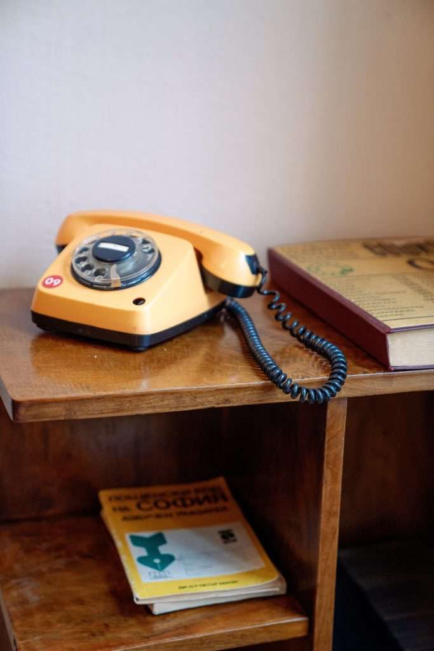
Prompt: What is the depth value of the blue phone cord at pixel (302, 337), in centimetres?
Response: 117 centimetres

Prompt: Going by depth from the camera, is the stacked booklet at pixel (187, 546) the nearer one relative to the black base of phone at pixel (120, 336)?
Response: no

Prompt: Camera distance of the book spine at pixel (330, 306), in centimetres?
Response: 121 centimetres

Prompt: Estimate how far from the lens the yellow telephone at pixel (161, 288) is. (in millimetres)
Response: 1151 millimetres

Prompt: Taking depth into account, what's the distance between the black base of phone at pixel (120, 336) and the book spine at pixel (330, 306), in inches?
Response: 9 inches

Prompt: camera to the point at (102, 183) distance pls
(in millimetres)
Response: 1355 millimetres

